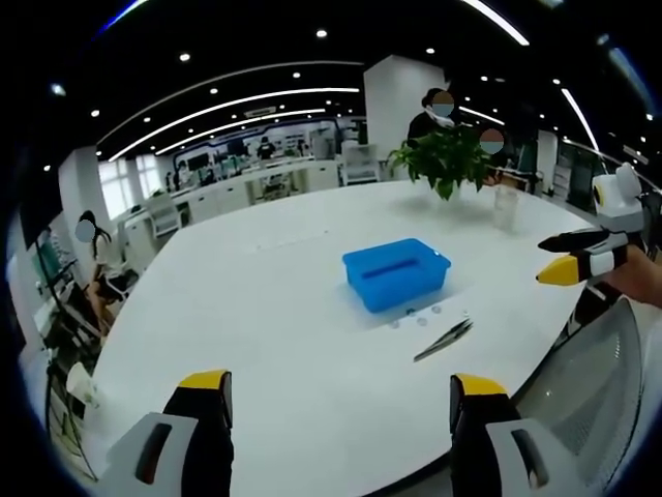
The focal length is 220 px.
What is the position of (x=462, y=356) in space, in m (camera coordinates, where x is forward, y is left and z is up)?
(0.252, -0.164, -0.119)

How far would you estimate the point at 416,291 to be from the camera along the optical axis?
0.357m

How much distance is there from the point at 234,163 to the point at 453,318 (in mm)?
5446

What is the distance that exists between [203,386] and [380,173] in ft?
10.142

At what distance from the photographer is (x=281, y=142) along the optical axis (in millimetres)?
4379

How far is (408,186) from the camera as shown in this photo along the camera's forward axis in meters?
1.080

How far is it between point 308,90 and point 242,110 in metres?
1.693

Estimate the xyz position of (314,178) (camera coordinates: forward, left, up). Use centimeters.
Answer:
(257.1, 36.5, 115.1)

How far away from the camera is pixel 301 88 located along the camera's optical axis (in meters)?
3.392

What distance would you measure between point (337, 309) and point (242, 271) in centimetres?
27.0

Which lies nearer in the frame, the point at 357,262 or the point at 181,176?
the point at 357,262

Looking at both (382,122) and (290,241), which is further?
(382,122)

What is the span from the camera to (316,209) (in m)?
0.827

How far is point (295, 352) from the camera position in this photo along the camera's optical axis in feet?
0.953

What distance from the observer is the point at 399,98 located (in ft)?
8.017

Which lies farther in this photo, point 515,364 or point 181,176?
point 181,176

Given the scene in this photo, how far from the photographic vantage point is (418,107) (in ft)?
7.694
